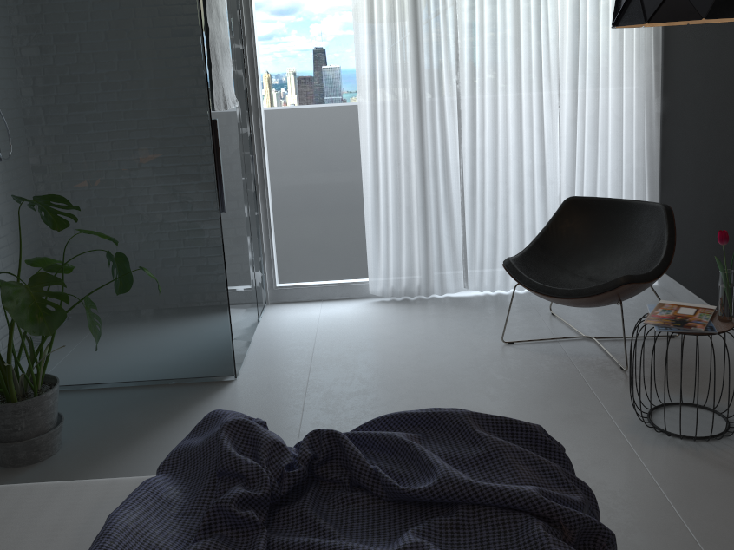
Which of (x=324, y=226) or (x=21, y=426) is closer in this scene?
(x=21, y=426)

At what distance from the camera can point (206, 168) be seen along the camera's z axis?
3543 millimetres

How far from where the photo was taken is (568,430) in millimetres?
3118

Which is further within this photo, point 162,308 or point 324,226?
point 324,226

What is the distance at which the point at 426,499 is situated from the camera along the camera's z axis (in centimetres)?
164

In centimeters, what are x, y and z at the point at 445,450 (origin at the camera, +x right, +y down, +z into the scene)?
(18, 41, 181)

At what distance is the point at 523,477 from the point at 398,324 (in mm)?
2734

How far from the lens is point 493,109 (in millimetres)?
4553

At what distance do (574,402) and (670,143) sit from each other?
1.98 meters

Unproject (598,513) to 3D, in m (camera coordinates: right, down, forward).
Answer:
(0.54, 0.56, 1.83)

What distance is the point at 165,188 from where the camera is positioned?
3569 mm

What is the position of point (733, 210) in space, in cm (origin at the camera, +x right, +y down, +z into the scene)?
(183, -32, 377)

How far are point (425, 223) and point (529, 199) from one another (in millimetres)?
669

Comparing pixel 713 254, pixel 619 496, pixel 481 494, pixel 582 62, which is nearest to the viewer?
pixel 481 494

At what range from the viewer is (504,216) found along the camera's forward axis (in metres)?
4.76

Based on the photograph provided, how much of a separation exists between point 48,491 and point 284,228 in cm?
298

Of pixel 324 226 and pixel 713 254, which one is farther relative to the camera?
pixel 324 226

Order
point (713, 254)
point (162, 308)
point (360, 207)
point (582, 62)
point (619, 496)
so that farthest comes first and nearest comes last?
point (360, 207)
point (582, 62)
point (713, 254)
point (162, 308)
point (619, 496)

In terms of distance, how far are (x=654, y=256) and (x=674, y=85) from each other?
118 centimetres

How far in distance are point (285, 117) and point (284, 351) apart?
1.50 metres

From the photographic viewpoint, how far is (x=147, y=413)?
3.52 meters

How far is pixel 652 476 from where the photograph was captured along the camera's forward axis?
276cm

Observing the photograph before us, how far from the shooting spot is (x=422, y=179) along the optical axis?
466 centimetres
